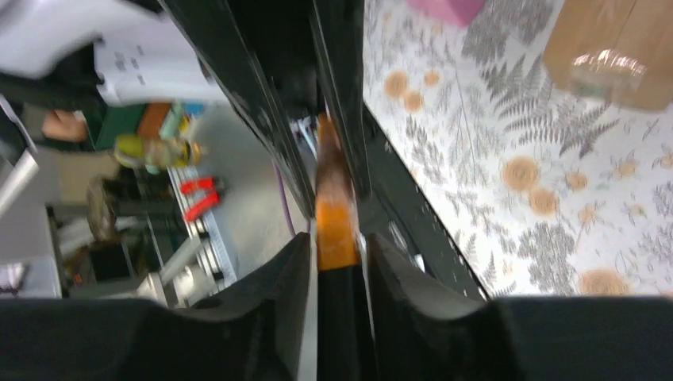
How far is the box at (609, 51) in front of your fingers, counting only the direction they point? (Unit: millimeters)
About 166 mm, forward only.
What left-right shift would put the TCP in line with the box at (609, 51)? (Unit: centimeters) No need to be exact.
20 cm to the right.
